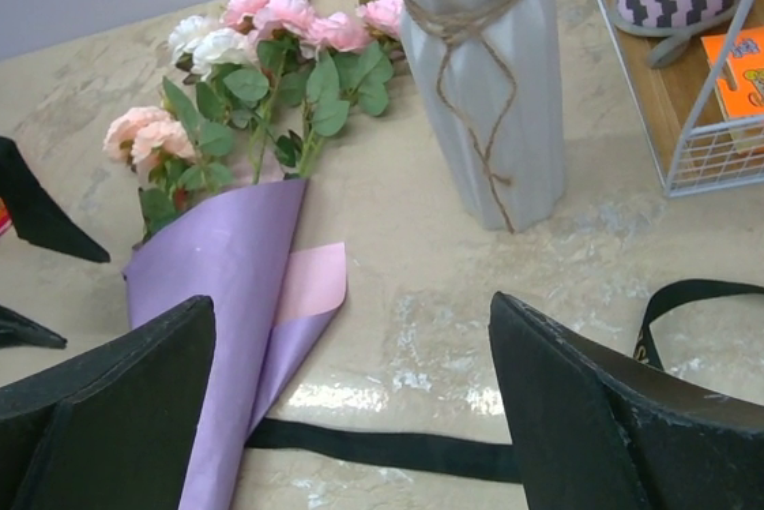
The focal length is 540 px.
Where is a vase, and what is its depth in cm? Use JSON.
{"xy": [478, 17], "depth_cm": 23.7}
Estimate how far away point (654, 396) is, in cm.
7.6
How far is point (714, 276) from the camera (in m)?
0.356
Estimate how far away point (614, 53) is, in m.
0.449
